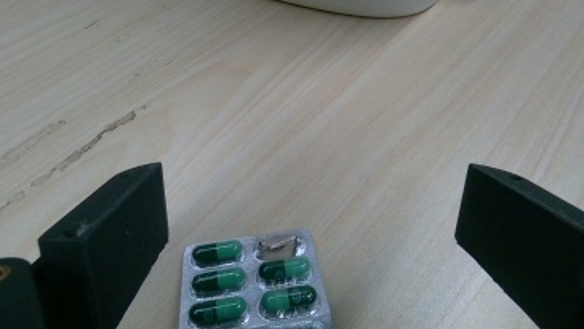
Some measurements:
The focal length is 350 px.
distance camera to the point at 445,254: 15.9 cm
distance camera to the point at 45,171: 16.8 cm
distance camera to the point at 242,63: 20.8 cm
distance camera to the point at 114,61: 20.4 cm
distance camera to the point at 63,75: 19.8 cm
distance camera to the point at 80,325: 6.5 cm
